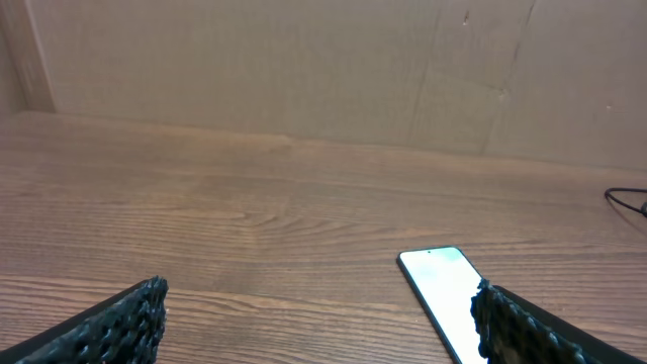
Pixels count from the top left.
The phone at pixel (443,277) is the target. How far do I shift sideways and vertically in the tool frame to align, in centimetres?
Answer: right: 12.0 centimeters, then down: 15.8 centimeters
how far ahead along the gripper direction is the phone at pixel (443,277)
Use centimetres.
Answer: roughly 18.2 centimeters
